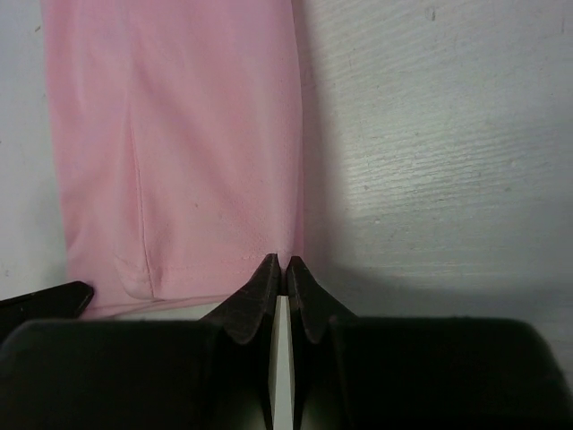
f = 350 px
Question: Find the distance between the point at 388,209 and the camera. (Unit: cm) Use a full sentence.
Answer: Seen from the camera, the point at 388,209 lies at a depth of 13.7 cm.

Question: Find the distance between the point at 47,258 and the camera. (Unit: cm) Use a full sentence.
Answer: Seen from the camera, the point at 47,258 lies at a depth of 30.0 cm.

Question: Find the distance between the point at 133,235 and the camera. (Unit: cm) Use a full sentence.
Answer: Seen from the camera, the point at 133,235 lies at a depth of 21.4 cm.

Question: Find the distance between the point at 357,311 and the camera. (Unit: cm) Use a full sentence.
Answer: Seen from the camera, the point at 357,311 lies at a depth of 14.5 cm.

